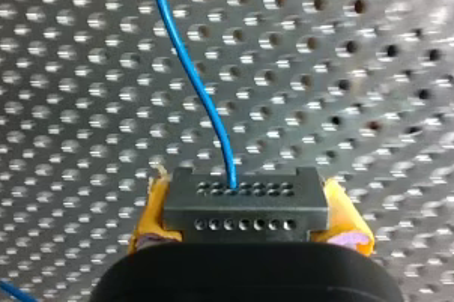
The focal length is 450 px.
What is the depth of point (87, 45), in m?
0.265
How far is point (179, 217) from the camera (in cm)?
11.1
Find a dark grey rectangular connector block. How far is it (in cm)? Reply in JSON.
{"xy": [269, 211], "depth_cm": 10.9}
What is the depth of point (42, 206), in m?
0.311
